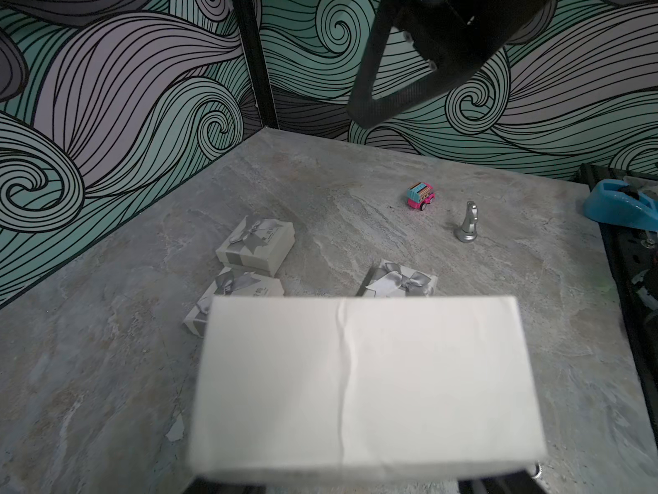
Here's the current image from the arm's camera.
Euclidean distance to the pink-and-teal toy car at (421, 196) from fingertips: 15.3 inches
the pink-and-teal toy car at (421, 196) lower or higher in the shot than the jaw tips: higher
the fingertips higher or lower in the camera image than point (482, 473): higher
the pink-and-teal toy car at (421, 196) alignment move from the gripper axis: 3.7 inches to the right, 1.7 inches down
